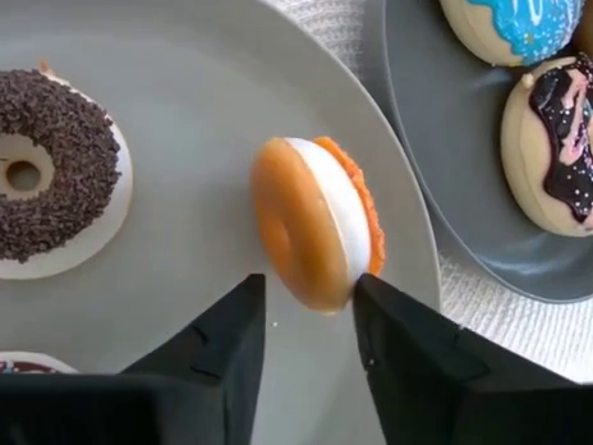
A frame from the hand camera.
To drag the flat chocolate-sprinkled donut @ (9, 174) away from the blue donut @ (518, 15), should I pull it leftward in the picture?
Yes.
Would light from a torch held at the blue donut @ (518, 15) have to travel left or right across the picture to reach the flat chocolate-sprinkled donut @ (9, 174)?
Left.
Suppose an object were set at the exact midpoint of the orange-iced donut @ (313, 221) and the brown pink-drizzled donut @ (575, 146). Would it show up right of the orange-iced donut @ (313, 221) in the image?
Yes.
Suppose the image is mirrored so that its left and right trade places. Is the brown pink-drizzled donut @ (575, 146) then on the right or left side?
Left.
